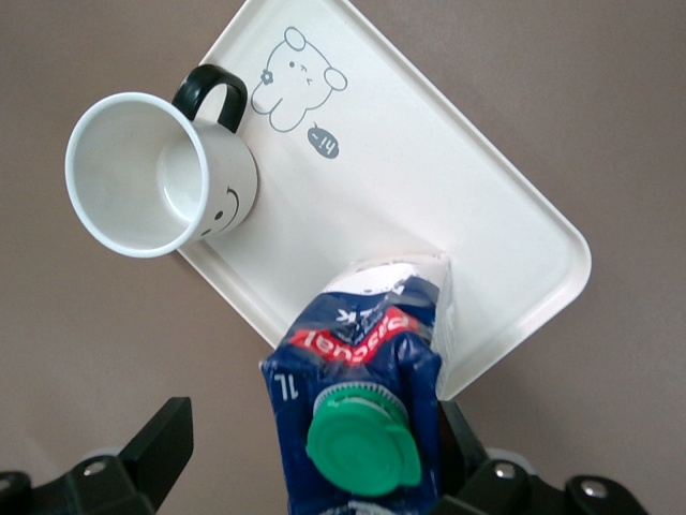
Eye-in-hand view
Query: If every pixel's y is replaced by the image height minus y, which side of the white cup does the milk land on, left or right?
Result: right
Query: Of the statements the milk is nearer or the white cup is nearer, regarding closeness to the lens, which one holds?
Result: the milk is nearer
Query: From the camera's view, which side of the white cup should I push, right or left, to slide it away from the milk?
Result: right
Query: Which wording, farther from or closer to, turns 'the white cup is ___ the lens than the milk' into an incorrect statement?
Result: closer to
